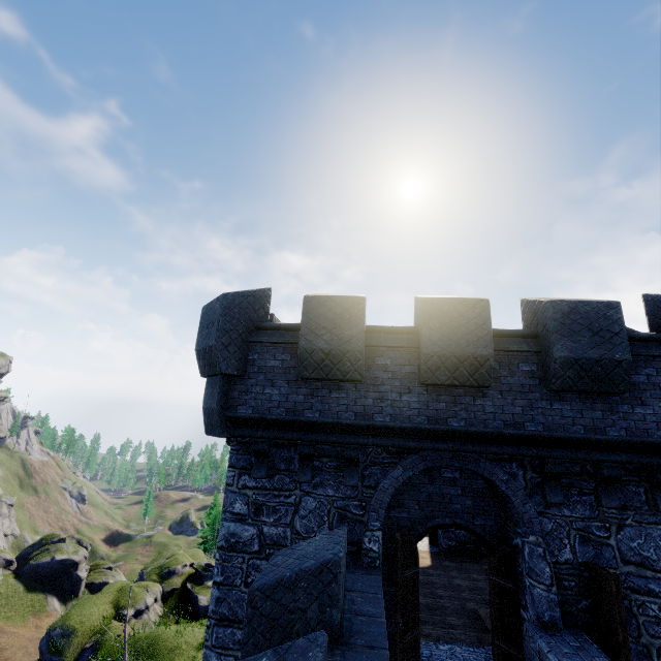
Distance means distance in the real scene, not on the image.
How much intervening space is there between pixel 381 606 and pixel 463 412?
143 inches

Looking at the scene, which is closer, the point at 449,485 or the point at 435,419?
the point at 435,419

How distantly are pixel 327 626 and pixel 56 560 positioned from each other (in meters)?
45.3

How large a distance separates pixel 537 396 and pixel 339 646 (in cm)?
550

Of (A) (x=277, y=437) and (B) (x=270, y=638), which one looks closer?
(B) (x=270, y=638)

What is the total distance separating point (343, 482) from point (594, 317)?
19.8 feet

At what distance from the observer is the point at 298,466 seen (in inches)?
282

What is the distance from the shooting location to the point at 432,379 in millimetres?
6715

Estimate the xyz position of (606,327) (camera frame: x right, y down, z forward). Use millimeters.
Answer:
(5391, -50, 6449)

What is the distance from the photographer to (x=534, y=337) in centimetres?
709

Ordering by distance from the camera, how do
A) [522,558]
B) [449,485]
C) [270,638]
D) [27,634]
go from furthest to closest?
[27,634] → [449,485] → [522,558] → [270,638]

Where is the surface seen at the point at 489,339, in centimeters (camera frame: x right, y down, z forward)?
(317, 18, 660)

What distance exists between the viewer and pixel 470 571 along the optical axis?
464 inches

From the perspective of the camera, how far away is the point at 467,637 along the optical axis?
8.02 metres

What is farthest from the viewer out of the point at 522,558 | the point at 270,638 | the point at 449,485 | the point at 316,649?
the point at 449,485

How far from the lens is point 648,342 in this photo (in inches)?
270

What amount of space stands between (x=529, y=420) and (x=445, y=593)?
23.5 ft

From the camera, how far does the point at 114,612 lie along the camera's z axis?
961 inches

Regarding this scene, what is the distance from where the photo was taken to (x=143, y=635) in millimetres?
20141

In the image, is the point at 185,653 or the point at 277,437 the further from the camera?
the point at 185,653

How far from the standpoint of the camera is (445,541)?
13.3 meters

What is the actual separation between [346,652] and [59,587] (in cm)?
4682

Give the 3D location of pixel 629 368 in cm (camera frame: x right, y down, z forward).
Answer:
(568, 72, 628)
